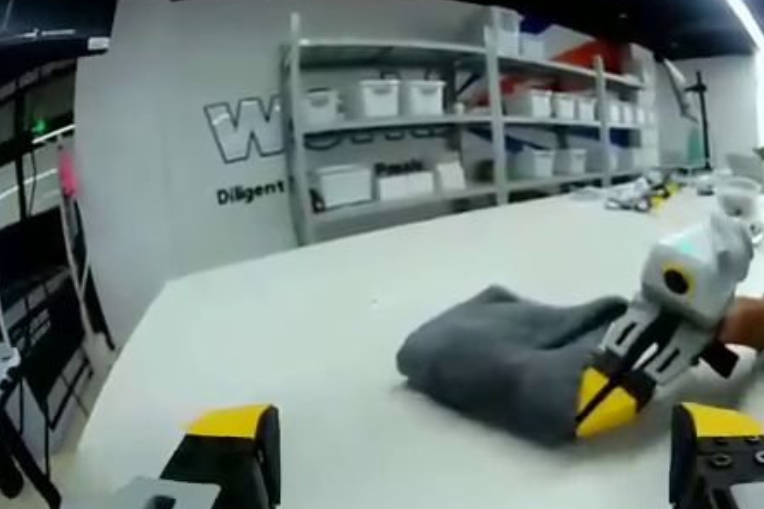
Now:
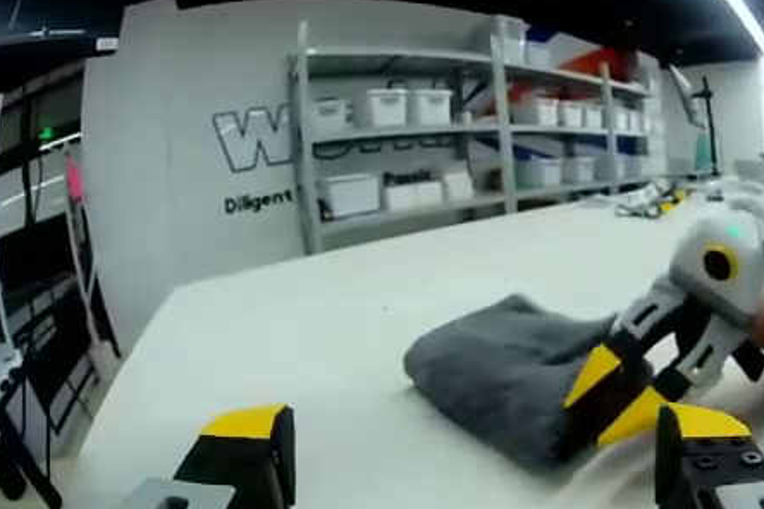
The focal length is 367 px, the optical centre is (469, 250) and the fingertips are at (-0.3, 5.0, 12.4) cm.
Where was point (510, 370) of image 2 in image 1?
[504, 358]
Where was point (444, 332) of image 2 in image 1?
[435, 326]
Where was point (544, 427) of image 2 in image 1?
[538, 411]
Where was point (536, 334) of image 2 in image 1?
[523, 322]
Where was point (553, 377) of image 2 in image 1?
[548, 363]
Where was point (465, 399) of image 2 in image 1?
[460, 388]
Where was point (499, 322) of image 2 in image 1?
[486, 313]
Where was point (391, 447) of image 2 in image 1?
[386, 437]
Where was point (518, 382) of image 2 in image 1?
[513, 369]
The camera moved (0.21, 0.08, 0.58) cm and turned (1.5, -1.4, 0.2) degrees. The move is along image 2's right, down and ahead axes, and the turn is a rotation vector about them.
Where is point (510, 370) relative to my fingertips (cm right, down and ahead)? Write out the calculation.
Match in image 1: (504, 358)
Lens distortion: small
With the camera's turn undone = (504, 358) rotated by (-1.5, 1.4, -0.2) degrees = (514, 369)
Parallax in x = 514 - 510 = 4 px, too small to triangulate
Depth by eye ~ 28.6 cm
Right of the camera ~ 3.3 cm
Down from the camera ~ 9.7 cm
Offset = (right, down, depth) - fingertips = (3.3, 9.7, 28.6) - (-0.3, 5.0, 12.4) = (3.6, 4.7, 16.2) cm
Between the fingers? no
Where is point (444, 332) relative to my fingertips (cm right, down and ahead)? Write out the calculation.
Match in image 1: (435, 326)
Lens distortion: small
With the camera's turn undone = (435, 326) rotated by (-1.5, 1.4, -0.2) degrees = (444, 336)
Parallax in y = 336 - 332 = 4 px, too small to triangulate
Depth by eye ~ 36.1 cm
Right of the camera = (x - centre x) * depth / focal length = (444 - 469) * 36.1 / 367 = -2.5 cm
Down from the camera = (y - centre y) * depth / focal length = (332 - 250) * 36.1 / 367 = 8.1 cm
Offset = (right, down, depth) - fingertips = (-2.5, 8.1, 36.1) - (-0.3, 5.0, 12.4) = (-2.2, 3.1, 23.7) cm
Between the fingers? no
